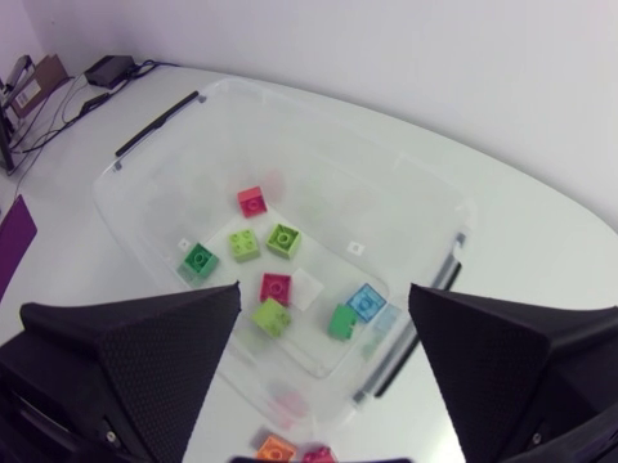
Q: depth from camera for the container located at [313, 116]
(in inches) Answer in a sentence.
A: The container located at [313, 116] appears at a camera distance of 9.5 inches.
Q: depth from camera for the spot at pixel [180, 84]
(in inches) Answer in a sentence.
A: The spot at pixel [180, 84] appears at a camera distance of 24.4 inches.
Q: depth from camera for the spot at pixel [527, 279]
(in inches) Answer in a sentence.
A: The spot at pixel [527, 279] appears at a camera distance of 12.3 inches.
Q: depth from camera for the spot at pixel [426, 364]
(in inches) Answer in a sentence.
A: The spot at pixel [426, 364] appears at a camera distance of 11.1 inches.
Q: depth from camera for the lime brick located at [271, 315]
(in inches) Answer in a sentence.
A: The lime brick located at [271, 315] appears at a camera distance of 11.4 inches.
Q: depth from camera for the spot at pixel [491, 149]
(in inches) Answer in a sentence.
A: The spot at pixel [491, 149] appears at a camera distance of 16.8 inches.
